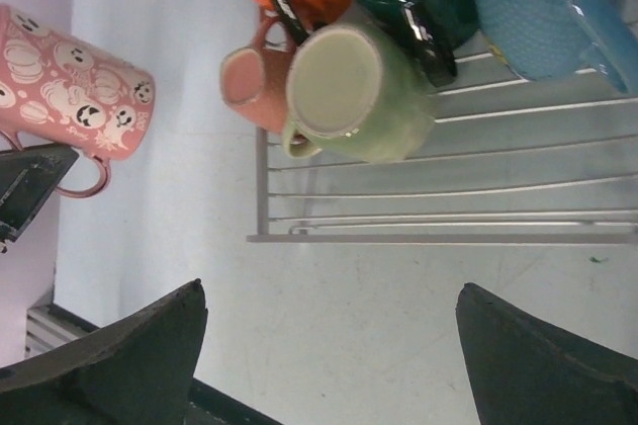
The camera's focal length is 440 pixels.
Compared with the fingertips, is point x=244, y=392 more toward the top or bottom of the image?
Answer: bottom
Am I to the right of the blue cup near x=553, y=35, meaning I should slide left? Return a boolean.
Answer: false
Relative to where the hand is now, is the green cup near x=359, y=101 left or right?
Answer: right
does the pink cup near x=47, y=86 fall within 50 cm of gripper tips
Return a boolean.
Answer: true
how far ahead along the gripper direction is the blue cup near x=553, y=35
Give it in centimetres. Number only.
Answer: 15.3
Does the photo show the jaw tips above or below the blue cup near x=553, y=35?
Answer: below
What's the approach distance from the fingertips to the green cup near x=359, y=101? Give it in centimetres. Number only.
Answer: 15.9
